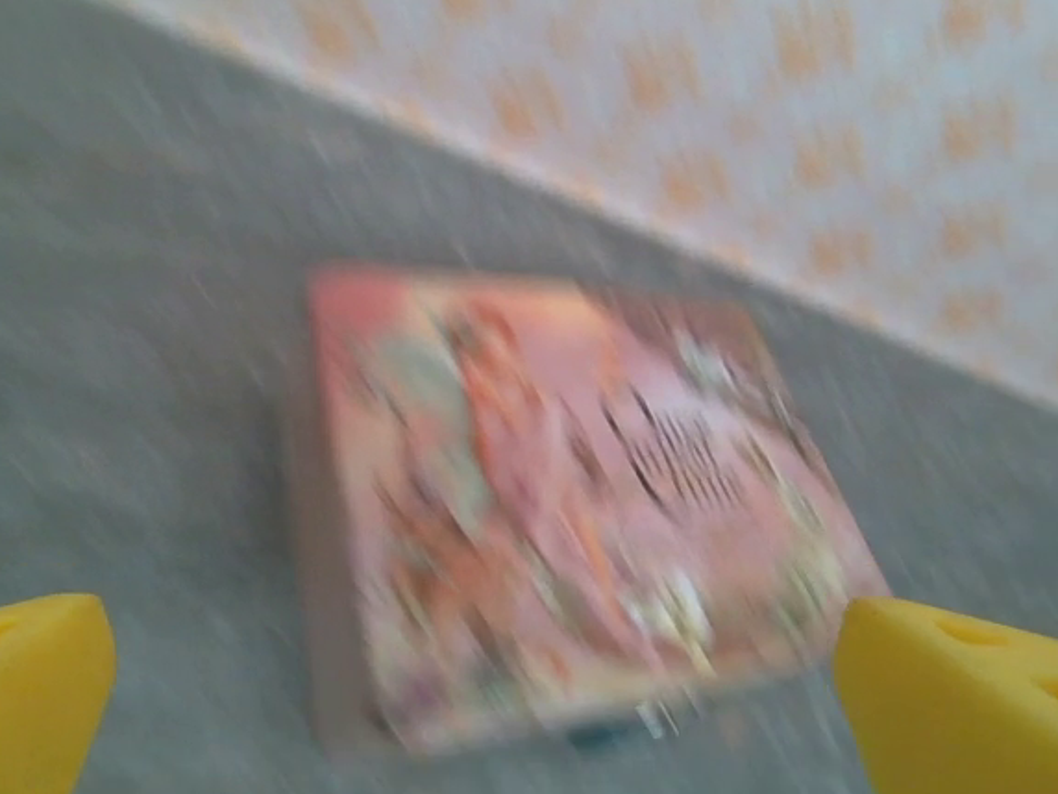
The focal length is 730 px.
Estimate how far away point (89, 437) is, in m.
0.308
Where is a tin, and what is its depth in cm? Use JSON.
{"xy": [565, 489], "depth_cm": 28.4}
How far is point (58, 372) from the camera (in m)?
0.317
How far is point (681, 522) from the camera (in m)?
0.298
